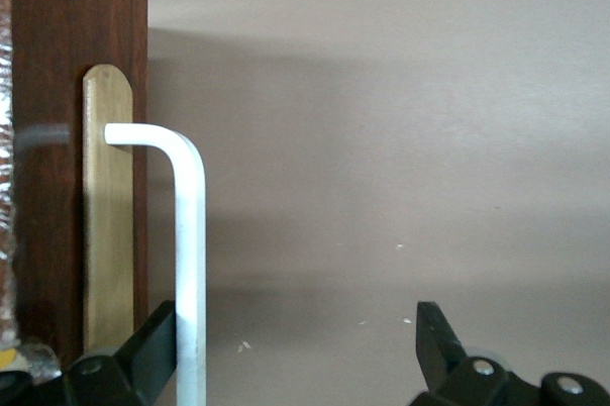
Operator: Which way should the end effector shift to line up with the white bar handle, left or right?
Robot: left
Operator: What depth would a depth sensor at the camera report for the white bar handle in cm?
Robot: 13.8 centimetres
